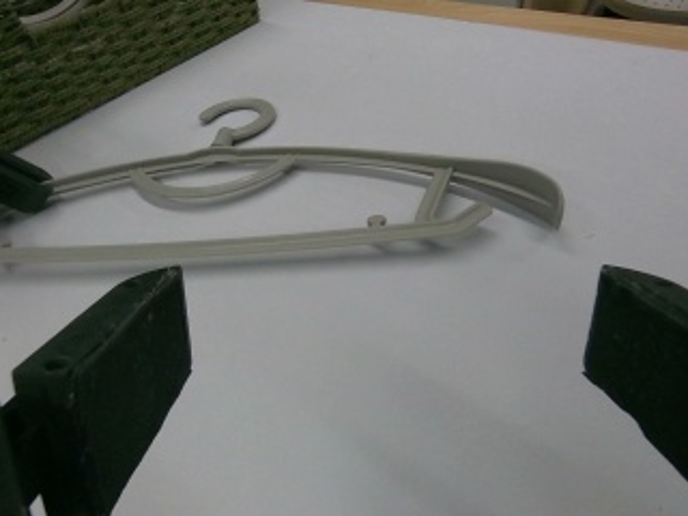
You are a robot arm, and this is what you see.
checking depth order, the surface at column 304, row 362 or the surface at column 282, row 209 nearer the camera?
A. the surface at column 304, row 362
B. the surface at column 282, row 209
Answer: A
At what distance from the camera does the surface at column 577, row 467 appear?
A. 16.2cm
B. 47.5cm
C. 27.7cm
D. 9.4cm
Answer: A
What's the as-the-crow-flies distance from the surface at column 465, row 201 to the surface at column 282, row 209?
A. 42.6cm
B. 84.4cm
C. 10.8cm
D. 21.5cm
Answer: C
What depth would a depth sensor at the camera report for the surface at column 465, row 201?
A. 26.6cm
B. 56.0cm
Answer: A
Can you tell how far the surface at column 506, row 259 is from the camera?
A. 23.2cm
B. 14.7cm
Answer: A
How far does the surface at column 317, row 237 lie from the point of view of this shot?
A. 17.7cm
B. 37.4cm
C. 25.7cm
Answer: C
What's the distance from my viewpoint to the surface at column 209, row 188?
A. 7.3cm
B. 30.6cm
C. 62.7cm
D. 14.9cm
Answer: B
